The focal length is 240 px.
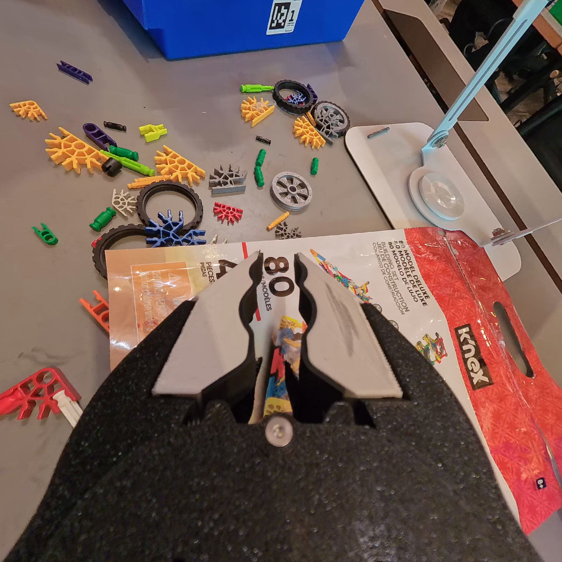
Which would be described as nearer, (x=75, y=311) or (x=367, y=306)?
(x=367, y=306)

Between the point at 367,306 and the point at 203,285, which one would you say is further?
the point at 203,285

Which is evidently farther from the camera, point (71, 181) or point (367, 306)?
point (71, 181)

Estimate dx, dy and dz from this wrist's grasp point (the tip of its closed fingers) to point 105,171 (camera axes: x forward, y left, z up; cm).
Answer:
(1.4, 12.4, 6.3)

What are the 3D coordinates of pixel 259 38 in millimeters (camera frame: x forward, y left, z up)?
(259, 24, 266)

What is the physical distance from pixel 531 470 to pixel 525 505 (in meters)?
0.03

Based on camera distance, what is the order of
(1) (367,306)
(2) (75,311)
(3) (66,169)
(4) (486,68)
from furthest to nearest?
(4) (486,68) → (3) (66,169) → (2) (75,311) → (1) (367,306)

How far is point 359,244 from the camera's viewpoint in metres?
0.21

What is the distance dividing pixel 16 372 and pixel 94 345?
1.34 inches

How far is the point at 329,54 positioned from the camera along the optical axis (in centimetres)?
31.6

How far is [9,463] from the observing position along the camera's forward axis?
0.11 meters

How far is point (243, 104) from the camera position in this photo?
23.1 centimetres

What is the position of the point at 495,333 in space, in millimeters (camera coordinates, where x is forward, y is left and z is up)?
(226, -206, -51)

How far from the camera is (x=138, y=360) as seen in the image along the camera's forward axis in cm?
7.1

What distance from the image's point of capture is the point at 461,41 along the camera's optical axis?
4.525 ft

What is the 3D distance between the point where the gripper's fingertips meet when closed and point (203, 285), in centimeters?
5.5

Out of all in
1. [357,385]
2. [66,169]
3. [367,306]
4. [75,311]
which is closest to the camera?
[357,385]

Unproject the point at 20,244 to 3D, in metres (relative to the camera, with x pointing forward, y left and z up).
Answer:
(0.141, 0.156, 0.022)

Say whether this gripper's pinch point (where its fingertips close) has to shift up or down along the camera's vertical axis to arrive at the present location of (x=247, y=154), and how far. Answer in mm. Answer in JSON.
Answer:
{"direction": "up", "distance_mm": 102}

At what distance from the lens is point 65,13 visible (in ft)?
0.68

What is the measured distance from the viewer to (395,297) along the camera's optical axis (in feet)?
0.67

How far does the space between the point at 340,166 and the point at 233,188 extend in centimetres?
12.5

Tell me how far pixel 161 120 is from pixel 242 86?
0.09m

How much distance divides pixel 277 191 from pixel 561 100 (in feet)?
4.57

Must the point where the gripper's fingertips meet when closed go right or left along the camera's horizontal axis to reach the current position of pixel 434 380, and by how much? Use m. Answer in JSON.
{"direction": "right", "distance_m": 0.043}

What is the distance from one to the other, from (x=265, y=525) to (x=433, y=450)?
0.04m

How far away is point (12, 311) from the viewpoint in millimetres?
130
